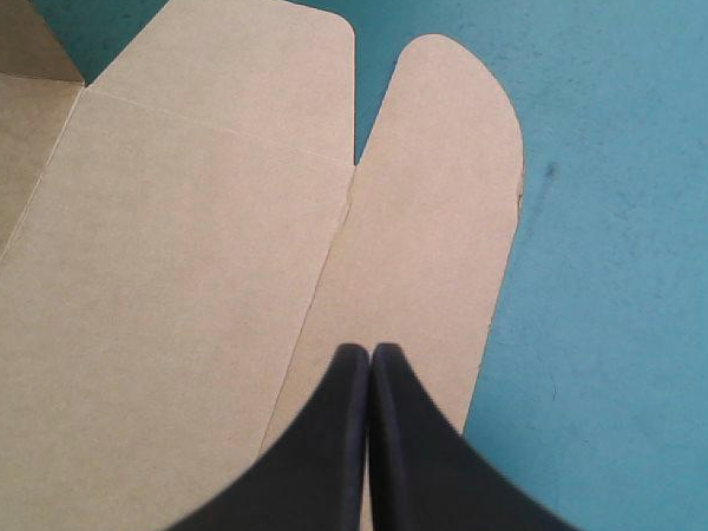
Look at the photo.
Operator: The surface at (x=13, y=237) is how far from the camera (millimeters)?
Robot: 364 mm.
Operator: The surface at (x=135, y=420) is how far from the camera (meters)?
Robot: 0.328 m.
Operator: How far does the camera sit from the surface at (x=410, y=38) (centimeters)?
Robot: 36.4 cm.
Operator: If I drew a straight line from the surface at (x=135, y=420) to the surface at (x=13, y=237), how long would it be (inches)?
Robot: 5.5 in.
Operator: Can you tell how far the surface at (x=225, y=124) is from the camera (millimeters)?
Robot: 369 mm.
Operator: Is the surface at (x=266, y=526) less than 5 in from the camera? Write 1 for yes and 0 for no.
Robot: 1
